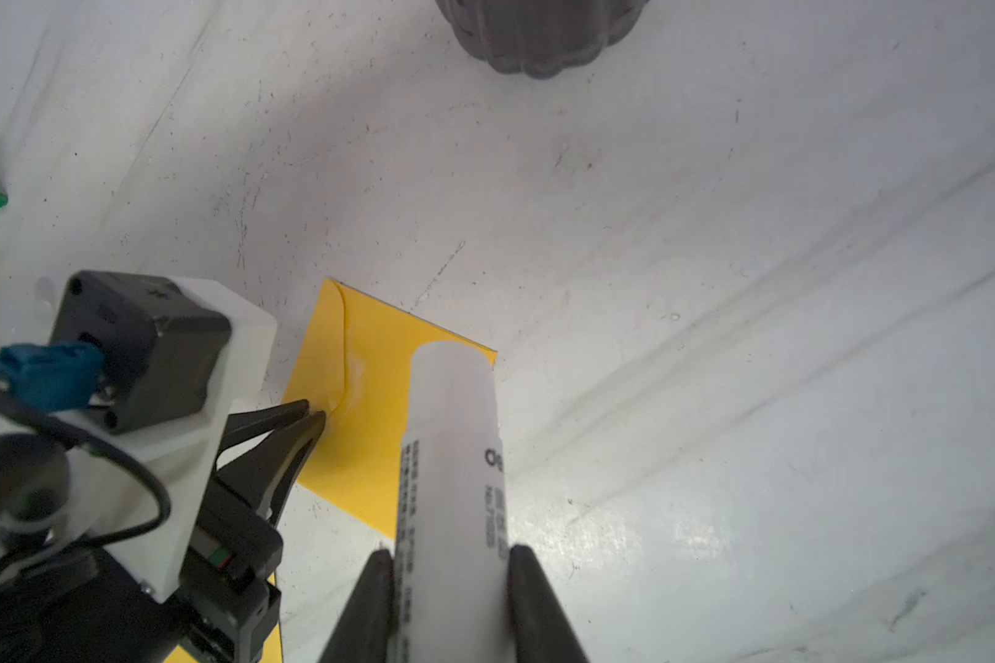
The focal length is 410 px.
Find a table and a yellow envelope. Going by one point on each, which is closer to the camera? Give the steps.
Table: at (695, 295), depth ≈ 18.9 cm
Yellow envelope: at (363, 461), depth ≈ 24.8 cm
Depths: 18.9 < 24.8
Answer: table
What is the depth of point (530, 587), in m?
0.072
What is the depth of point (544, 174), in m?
0.206
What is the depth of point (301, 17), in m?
0.242
